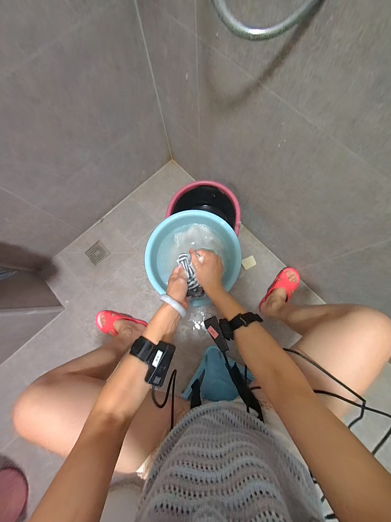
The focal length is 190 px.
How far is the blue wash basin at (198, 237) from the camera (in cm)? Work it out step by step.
Endpoints: (144, 252), (241, 252)
Physical span ≈ 30.3 cm
Apparent span = 241 - 144 = 97 px
Distance from the camera = focal length × physical span / apparent span = 190 × 30.3 / 97 = 59.4 cm
